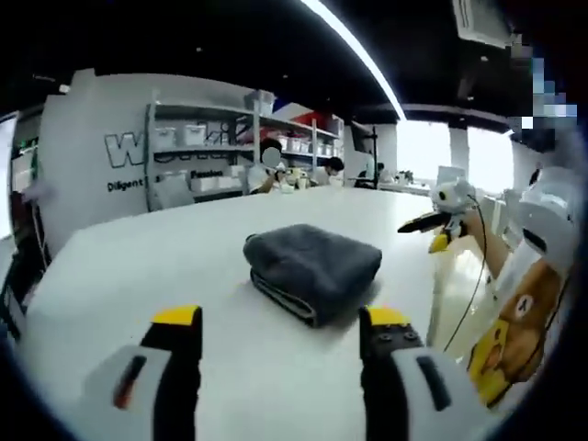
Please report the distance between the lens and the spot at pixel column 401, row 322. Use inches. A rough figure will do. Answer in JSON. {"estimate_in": 3}
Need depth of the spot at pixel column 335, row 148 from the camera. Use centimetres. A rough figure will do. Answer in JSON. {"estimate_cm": 490}
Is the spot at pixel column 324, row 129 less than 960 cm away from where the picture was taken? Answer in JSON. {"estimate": true}
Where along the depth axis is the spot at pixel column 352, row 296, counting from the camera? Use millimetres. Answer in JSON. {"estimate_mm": 238}
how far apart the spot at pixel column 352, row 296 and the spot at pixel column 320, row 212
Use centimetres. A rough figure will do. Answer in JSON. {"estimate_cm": 61}
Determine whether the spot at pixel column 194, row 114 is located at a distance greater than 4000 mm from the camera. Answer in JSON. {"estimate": false}
